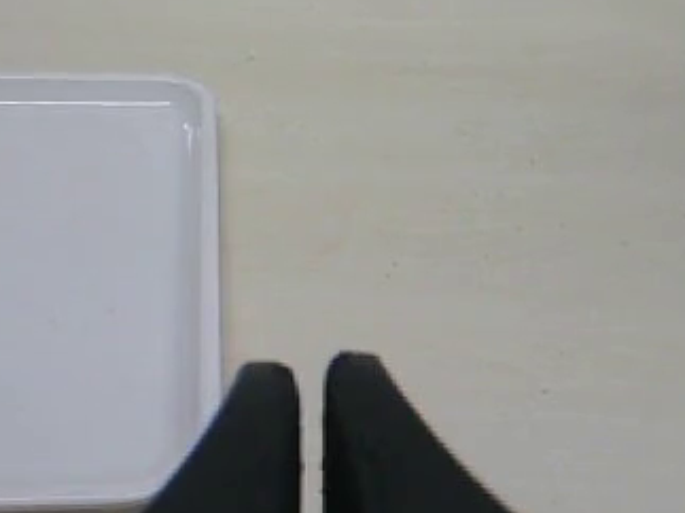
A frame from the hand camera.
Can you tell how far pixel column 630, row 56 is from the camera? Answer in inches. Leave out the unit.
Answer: 24.0
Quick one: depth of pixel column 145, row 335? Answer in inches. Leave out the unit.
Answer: 15.5
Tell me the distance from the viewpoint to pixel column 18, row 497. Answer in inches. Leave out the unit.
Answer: 12.9
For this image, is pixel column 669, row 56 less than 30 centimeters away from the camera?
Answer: nope
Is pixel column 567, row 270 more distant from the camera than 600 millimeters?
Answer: nope
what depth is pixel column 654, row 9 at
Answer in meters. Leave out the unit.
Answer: 0.665
